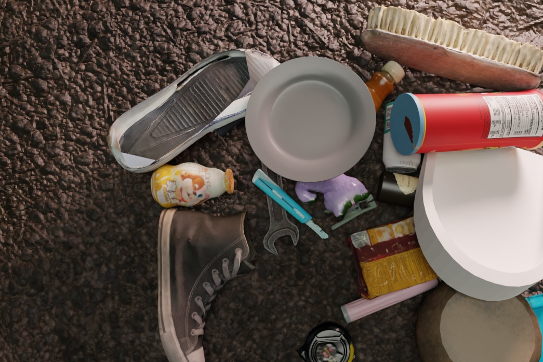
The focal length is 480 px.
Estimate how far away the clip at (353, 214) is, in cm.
69.6
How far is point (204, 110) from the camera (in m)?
0.654
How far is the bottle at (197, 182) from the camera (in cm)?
67.5
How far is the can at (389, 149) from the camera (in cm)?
69.4
